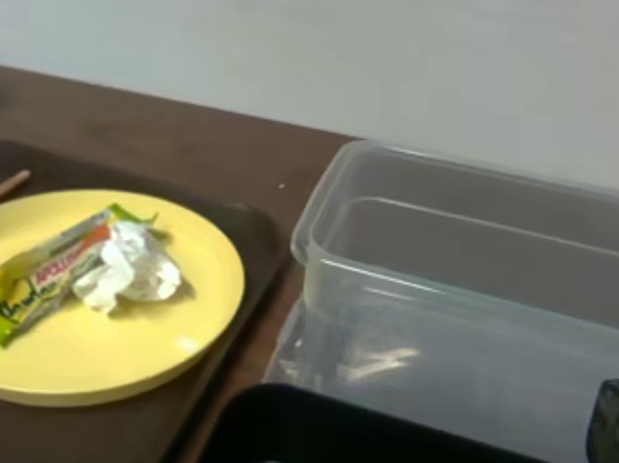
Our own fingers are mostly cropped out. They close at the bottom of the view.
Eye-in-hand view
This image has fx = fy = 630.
My fingers vs the round yellow plate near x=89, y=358: how far apart, left to right, in centimeters? Answer in a sentence. It's 9.6 cm left.
If the end effector travels 10 cm straight along where it's pointed, does it stop short of the round yellow plate? yes
